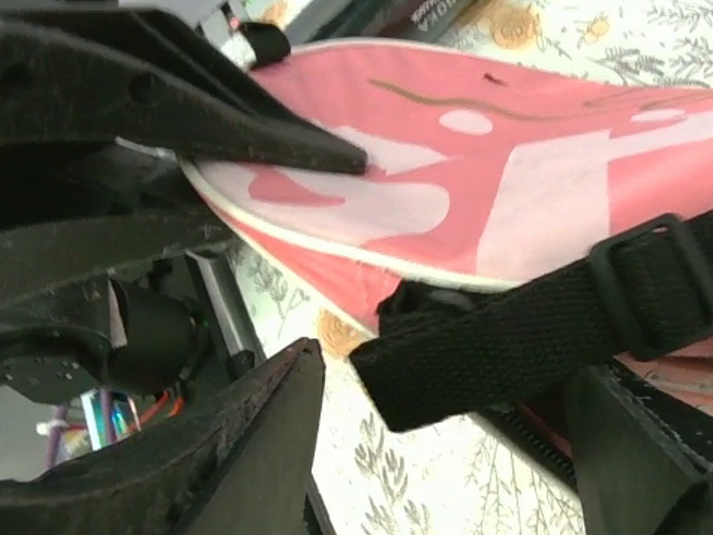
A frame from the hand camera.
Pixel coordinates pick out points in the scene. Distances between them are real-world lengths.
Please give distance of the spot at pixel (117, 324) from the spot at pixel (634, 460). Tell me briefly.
Roughly 12.1 in in a straight line.
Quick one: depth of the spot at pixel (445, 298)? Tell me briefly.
Somewhere near 5.2 in.
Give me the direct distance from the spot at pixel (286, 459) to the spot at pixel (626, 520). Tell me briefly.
Just about 2.3 in.
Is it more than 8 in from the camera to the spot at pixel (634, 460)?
No.
